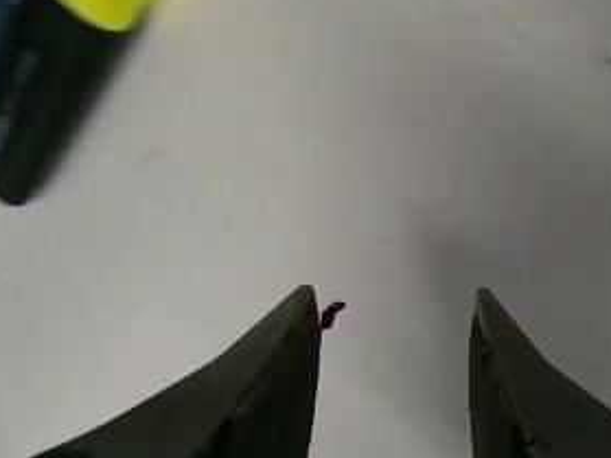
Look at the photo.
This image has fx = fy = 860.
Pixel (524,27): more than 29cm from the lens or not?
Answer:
No.
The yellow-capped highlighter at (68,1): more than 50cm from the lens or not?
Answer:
No.
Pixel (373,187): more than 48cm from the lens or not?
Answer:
No.
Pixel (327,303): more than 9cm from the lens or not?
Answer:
Yes.
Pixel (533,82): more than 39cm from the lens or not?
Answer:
No.
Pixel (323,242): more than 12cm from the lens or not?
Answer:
Yes.
